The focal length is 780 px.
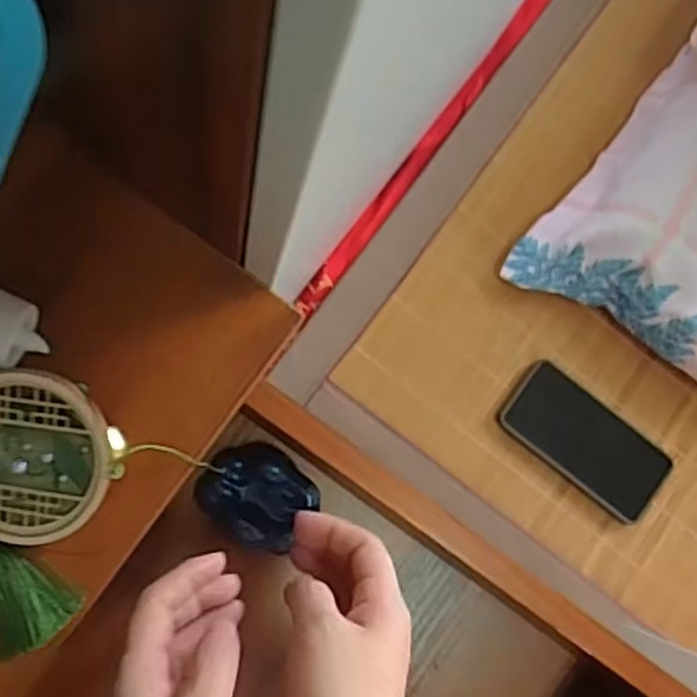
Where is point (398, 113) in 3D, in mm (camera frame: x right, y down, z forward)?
(46, -219, 743)

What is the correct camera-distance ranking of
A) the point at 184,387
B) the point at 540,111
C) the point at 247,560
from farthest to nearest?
the point at 540,111
the point at 247,560
the point at 184,387

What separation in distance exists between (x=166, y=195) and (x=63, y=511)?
0.533 ft

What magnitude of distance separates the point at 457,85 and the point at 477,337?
0.24 m

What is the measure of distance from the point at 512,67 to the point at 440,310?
26.0 cm

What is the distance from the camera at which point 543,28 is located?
2.671 ft

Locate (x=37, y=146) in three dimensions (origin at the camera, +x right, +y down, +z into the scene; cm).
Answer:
(-15.1, -9.8, 37.7)

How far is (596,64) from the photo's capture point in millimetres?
824

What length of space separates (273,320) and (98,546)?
0.14 metres

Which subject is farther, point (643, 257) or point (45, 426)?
point (643, 257)

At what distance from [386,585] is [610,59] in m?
0.66

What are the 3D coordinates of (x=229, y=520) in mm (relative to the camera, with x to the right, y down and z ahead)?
(-81, 117, 526)

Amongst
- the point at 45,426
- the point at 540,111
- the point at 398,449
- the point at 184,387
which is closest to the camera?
the point at 45,426

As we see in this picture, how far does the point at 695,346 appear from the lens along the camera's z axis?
739 mm

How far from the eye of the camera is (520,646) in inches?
22.47

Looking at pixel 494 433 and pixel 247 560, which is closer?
pixel 247 560

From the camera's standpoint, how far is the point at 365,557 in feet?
1.25

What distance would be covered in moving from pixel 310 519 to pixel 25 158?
230mm

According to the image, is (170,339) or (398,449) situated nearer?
(170,339)

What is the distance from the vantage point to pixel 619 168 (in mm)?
773

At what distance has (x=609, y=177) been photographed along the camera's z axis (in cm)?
77.1

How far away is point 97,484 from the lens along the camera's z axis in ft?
1.15

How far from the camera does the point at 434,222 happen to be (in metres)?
0.76
